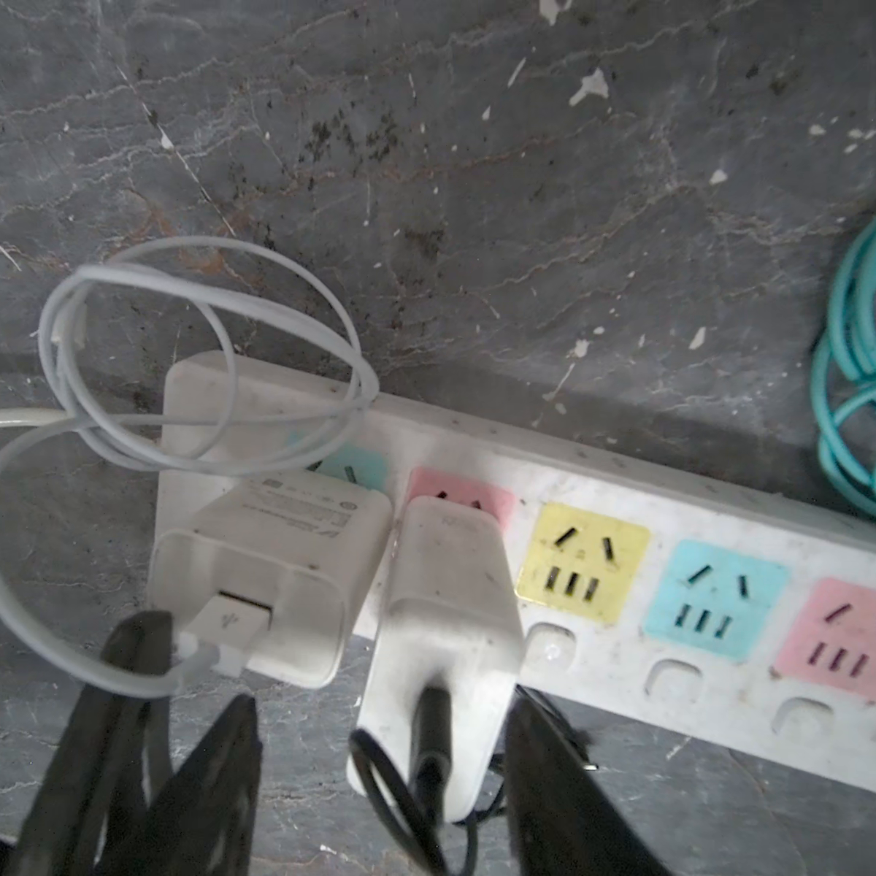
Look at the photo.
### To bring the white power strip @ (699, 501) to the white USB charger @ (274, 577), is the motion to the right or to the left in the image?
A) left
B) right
A

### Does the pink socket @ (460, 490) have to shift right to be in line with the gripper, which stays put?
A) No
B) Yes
A

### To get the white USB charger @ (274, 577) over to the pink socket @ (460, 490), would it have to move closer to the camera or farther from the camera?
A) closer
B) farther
B

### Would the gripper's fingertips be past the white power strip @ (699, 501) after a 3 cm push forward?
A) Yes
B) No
B

